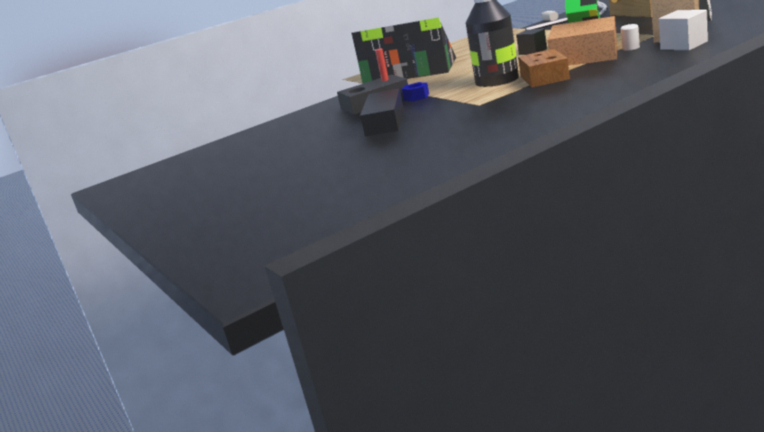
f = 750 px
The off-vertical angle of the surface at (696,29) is 0°.
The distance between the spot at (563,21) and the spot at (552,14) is 37 mm.
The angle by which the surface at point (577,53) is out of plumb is 0°.
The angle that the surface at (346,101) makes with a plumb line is 1°.
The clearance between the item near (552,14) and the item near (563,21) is 28 mm.
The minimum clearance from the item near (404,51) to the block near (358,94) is 62 mm.
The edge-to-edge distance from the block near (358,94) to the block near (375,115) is 25 mm.
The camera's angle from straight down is 67°.
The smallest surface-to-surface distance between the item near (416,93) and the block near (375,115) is 25 mm.
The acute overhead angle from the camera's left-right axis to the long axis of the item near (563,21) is 12°.
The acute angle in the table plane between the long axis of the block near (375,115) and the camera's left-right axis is 85°.
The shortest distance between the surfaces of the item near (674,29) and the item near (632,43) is 35 mm.
